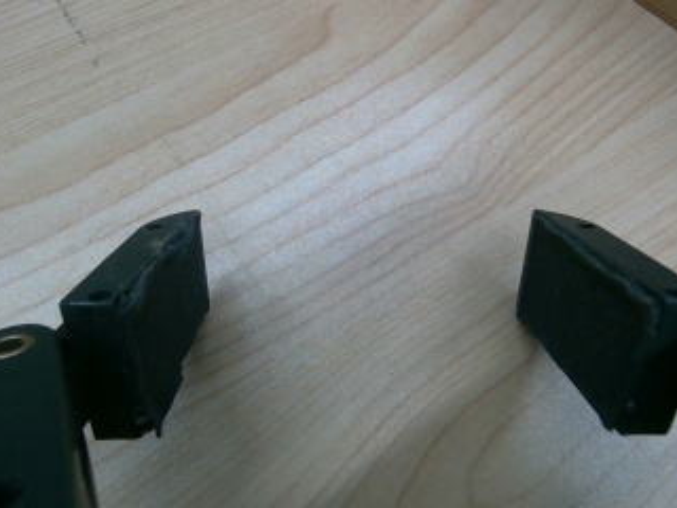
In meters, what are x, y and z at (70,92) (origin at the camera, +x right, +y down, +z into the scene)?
(-0.076, -0.046, 0.128)

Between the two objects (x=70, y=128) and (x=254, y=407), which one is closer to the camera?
(x=254, y=407)

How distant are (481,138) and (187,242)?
84mm

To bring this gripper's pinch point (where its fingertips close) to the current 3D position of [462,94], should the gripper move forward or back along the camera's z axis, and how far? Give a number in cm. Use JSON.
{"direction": "forward", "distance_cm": 1.9}

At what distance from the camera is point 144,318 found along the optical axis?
0.210ft

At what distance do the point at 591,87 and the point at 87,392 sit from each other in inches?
5.72

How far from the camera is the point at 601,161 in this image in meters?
0.12

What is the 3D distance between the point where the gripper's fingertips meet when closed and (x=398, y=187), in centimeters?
2.1

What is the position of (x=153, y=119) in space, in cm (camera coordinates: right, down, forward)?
(-5.1, -3.7, 12.5)

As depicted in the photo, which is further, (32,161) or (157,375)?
(32,161)

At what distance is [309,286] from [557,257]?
52 mm

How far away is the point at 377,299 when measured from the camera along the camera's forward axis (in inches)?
4.10

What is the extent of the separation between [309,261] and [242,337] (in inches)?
0.91

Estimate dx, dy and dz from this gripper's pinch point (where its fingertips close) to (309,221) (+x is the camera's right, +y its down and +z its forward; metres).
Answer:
(-0.016, -0.010, 0.001)

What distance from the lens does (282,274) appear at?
0.348ft

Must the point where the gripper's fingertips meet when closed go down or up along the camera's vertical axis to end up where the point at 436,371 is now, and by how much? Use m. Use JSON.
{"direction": "down", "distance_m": 0.023}

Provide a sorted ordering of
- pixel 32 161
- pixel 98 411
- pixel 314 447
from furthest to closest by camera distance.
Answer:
pixel 32 161 > pixel 314 447 > pixel 98 411

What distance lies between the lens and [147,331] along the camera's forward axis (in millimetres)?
65

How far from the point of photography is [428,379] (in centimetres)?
9.7

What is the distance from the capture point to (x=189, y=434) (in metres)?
0.09

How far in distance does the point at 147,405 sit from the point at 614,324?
67 mm

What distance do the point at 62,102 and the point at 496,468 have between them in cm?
14.2

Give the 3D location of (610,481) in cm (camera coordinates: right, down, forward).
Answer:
(5.3, 4.4, 8.9)

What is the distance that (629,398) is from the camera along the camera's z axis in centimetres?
6.5

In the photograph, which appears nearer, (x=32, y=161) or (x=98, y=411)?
(x=98, y=411)

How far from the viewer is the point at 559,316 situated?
82mm

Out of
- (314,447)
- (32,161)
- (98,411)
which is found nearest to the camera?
(98,411)
